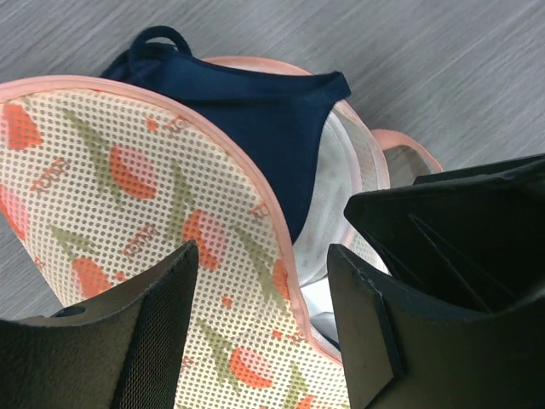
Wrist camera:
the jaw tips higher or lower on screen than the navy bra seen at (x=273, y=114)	lower
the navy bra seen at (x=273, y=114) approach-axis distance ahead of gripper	0.07 m
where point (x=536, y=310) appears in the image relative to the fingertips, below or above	below
